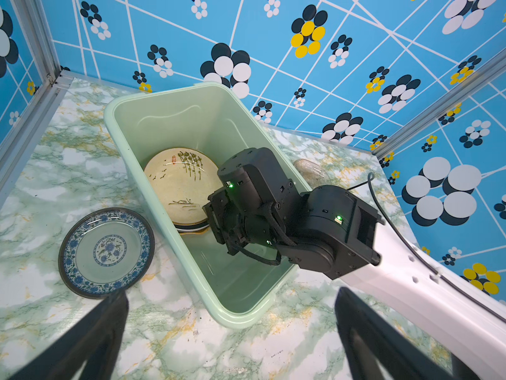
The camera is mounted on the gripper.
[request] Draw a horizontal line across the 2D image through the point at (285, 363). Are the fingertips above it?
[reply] Yes
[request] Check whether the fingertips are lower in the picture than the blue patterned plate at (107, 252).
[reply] Yes
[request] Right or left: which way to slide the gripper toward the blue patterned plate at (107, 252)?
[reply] Left
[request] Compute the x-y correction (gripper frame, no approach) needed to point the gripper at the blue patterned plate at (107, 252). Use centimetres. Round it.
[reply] Left: 22 cm / down: 20 cm
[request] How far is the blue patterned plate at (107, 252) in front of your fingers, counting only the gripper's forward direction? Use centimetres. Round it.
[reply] About 23 cm
